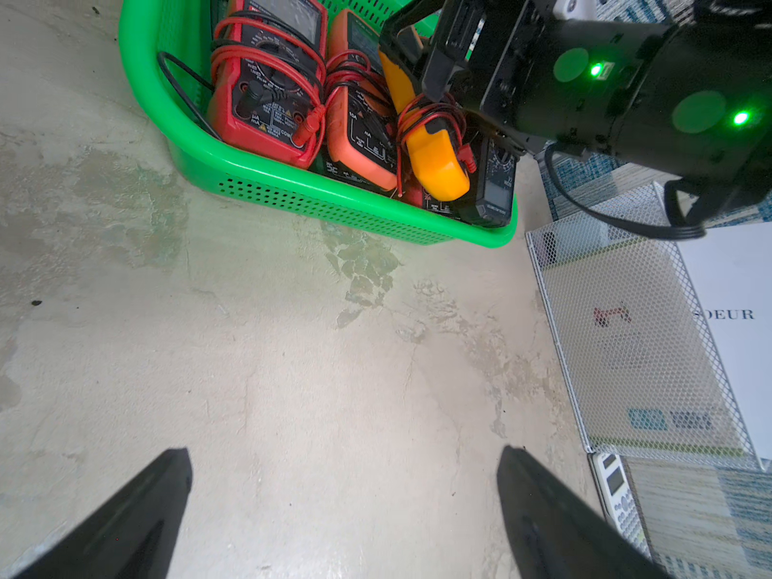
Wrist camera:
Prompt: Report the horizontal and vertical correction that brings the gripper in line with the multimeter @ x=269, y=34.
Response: left: 5.5 cm / up: 13.2 cm

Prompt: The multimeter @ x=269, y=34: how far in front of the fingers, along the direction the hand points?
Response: approximately 22.5 cm

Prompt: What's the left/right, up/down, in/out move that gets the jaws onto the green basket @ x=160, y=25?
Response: left: 10.9 cm / up: 12.8 cm / forward: 17.2 cm

